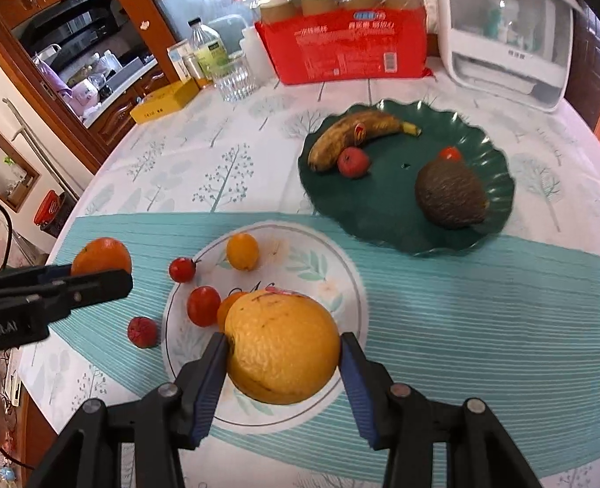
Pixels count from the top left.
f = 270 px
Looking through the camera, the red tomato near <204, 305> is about 220 mm away.
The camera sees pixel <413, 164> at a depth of 274 mm.
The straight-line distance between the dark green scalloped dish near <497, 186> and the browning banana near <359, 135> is 164 mm.
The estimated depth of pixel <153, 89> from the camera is 1386 mm.
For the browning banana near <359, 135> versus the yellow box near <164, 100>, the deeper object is the yellow box.
